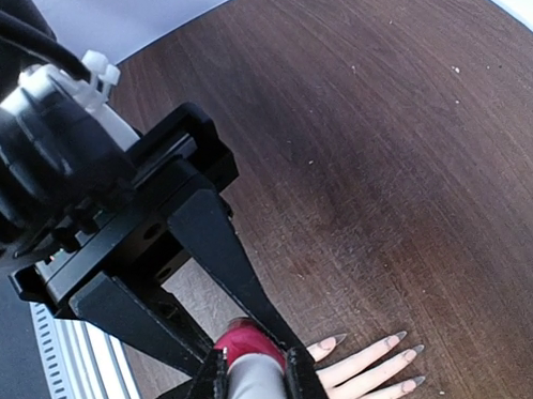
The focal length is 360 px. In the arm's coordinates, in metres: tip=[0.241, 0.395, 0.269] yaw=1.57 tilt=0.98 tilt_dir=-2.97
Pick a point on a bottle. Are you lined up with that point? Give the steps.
Bottle: pixel (246, 342)
Going straight down, the gripper lands at: (254, 366)
Error right in the picture ≈ -0.004 m
Error up in the picture ≈ 0.007 m
Picture right, in the arm's axes = (cos(yaw), sin(yaw)) = (cos(1.57), sin(1.57)) = (0.001, 1.000)
Picture up, in the arm's axes = (-sin(yaw), cos(yaw)) = (-1.000, 0.001)
Move = error right × picture right + error up × picture up = -0.004 × (0.001, 1.000) + 0.007 × (-1.000, 0.001) = (-0.007, -0.004) m
Goal = tip + move = (0.241, 0.395) + (-0.007, -0.004) = (0.234, 0.391) m
Distance to move = √((-0.007)² + (-0.004)²) = 0.008 m
Lined up (within 0.02 m)? 0.008 < 0.02, so yes
